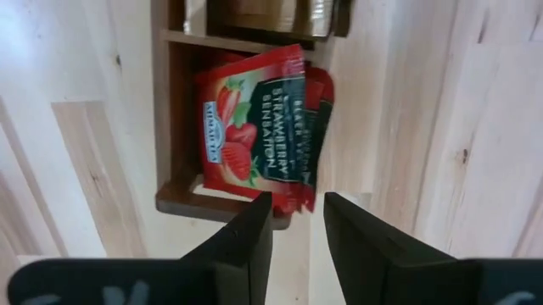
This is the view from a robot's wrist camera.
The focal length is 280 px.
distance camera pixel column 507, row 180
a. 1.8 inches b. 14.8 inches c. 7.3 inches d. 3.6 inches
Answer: c. 7.3 inches
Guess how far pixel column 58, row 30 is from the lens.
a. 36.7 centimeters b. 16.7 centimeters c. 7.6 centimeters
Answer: b. 16.7 centimeters
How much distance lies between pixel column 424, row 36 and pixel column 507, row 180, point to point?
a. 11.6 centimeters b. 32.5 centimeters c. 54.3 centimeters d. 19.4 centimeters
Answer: a. 11.6 centimeters
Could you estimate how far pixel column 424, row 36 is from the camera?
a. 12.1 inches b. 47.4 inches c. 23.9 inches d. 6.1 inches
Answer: d. 6.1 inches
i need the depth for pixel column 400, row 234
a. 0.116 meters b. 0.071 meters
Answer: b. 0.071 meters
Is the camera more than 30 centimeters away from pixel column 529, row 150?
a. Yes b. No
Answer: b. No
